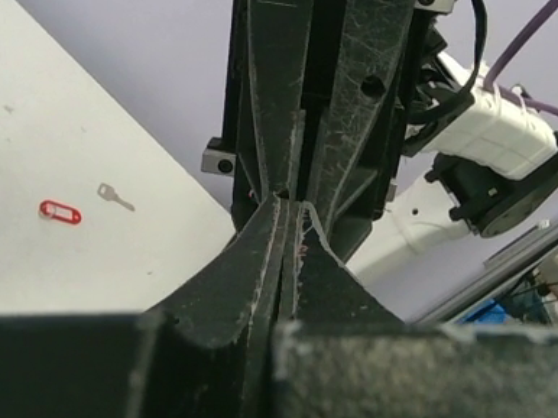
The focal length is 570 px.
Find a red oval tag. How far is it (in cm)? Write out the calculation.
Pixel: (59, 211)
Edge pixels: (39, 206), (81, 217)
Span in the image = sqrt((81 - 39)^2 + (217 - 206)^2) = 43 px
Actual span ≈ 4.7 cm
Depth = focal length * actual span / span in the image = 570 * 4.7 / 43 = 62.3 cm
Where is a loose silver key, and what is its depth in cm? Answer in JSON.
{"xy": [114, 195], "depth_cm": 72.2}
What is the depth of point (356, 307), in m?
0.079
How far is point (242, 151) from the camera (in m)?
0.212
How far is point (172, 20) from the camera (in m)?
0.849
